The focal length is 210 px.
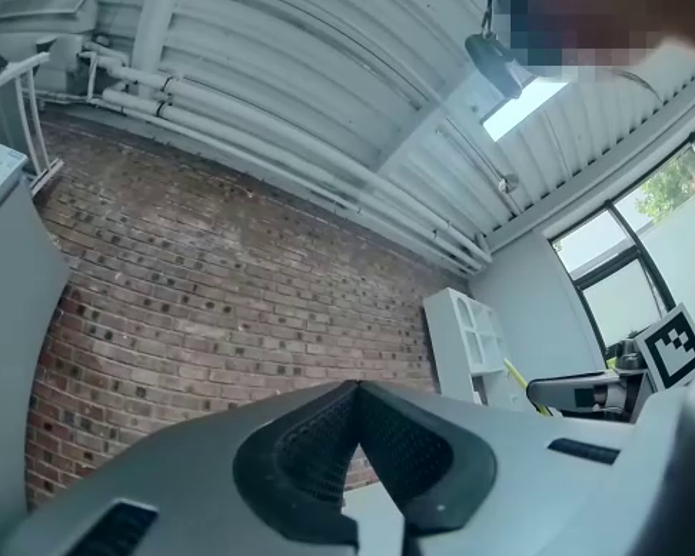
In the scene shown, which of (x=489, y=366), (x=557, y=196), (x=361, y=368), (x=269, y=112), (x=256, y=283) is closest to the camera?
(x=256, y=283)

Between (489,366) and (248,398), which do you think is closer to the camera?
(248,398)

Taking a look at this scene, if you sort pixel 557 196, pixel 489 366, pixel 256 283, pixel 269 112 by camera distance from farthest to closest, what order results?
pixel 557 196, pixel 489 366, pixel 269 112, pixel 256 283

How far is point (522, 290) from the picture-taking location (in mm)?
2080

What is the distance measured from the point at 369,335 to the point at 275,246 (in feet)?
2.62

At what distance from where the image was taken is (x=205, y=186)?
113.8 cm

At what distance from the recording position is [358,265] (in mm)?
1598

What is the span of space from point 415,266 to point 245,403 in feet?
6.04

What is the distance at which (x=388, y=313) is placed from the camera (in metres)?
1.53

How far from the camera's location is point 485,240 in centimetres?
259.1

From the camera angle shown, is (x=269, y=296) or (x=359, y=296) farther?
(x=359, y=296)

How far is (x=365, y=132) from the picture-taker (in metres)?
1.50

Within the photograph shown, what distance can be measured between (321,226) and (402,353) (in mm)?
1088

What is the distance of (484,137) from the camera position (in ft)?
4.83

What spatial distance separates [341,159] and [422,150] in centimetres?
81.7

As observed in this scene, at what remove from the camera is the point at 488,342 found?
1.65 m

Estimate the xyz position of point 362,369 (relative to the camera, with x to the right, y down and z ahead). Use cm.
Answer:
(8.2, 53.2, 119.2)

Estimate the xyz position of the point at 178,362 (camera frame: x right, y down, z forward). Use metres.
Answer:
(-0.677, 0.335, 0.715)

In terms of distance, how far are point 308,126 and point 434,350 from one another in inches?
80.28

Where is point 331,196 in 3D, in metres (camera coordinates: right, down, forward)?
(-0.127, -0.608, 1.547)

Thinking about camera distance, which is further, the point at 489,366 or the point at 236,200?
the point at 489,366

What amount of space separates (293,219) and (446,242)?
1.54 meters

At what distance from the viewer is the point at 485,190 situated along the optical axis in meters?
1.98
